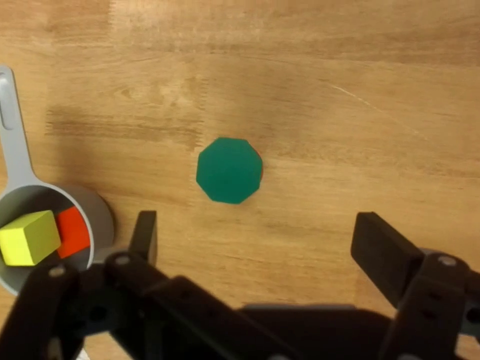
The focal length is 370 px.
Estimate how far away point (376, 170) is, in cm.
27.0
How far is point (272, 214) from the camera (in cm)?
28.6
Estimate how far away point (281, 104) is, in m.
0.279
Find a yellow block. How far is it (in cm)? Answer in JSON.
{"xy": [29, 240], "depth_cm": 25.9}
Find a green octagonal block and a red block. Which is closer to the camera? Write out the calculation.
Green octagonal block: at (229, 171), depth ≈ 20.8 cm
Red block: at (74, 232), depth ≈ 28.2 cm
Depths: 20.8 < 28.2
Closer: green octagonal block
